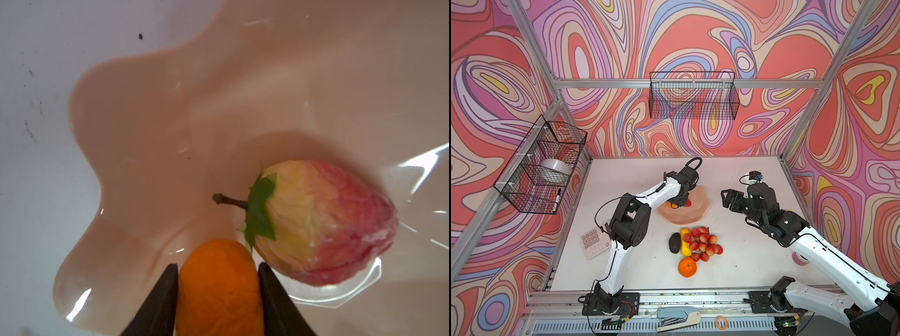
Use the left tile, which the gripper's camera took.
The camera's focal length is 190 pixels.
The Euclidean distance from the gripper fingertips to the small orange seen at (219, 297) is 2.2 cm.
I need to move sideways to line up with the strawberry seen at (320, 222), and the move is 4.1 cm right.
